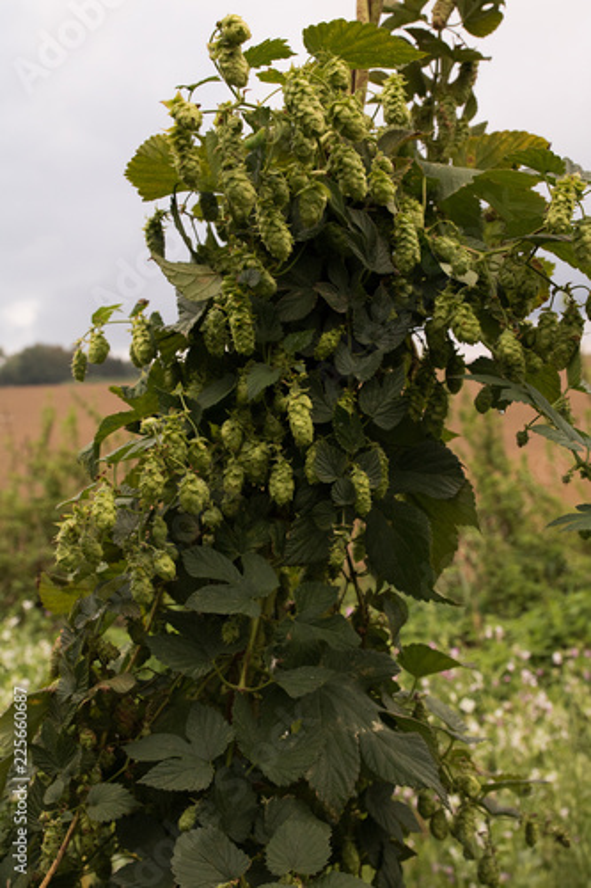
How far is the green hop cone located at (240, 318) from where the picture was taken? Approx. 694 millimetres
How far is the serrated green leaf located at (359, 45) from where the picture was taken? Approx. 754 millimetres
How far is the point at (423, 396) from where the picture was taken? Approx. 757 millimetres
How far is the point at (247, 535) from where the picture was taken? Approx. 737 millimetres
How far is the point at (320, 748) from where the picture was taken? Approx. 708 millimetres
